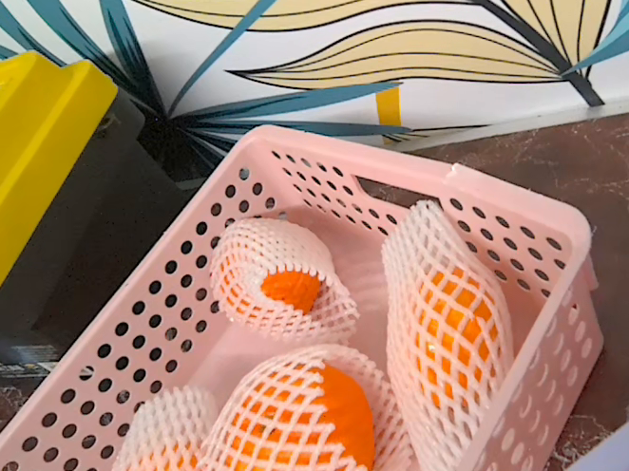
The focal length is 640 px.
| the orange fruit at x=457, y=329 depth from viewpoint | 29.0 centimetres |
